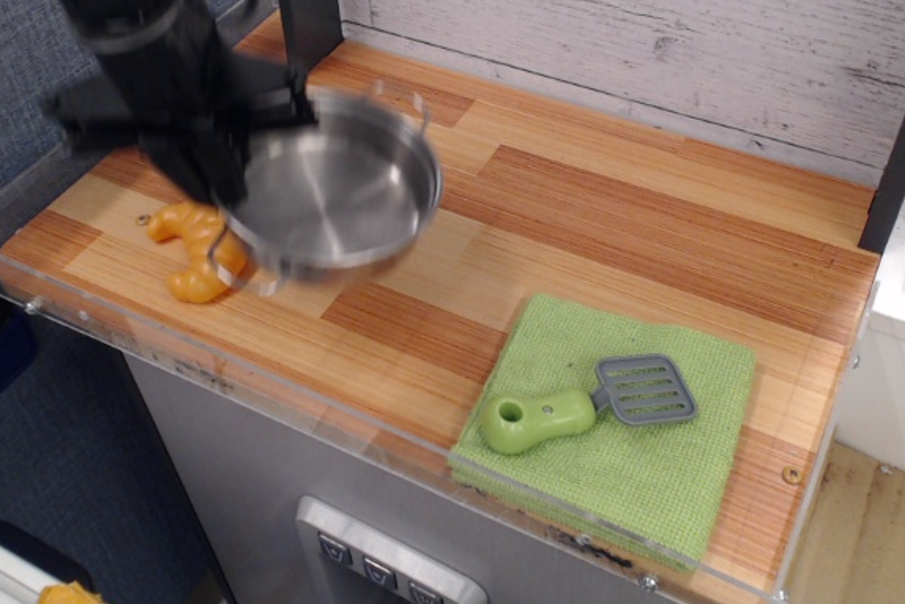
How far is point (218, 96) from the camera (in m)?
0.363
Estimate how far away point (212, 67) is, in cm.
37.1
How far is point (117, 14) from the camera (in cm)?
32.1
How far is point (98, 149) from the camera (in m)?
0.390
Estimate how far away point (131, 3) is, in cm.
31.7
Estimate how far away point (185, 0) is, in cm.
35.4
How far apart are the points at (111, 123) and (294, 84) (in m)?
0.082
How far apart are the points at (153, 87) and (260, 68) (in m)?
0.040
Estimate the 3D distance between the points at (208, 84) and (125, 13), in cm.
5.1
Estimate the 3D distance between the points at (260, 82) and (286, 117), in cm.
2.1
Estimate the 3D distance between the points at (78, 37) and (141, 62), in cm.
2.4
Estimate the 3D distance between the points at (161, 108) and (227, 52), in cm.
3.4
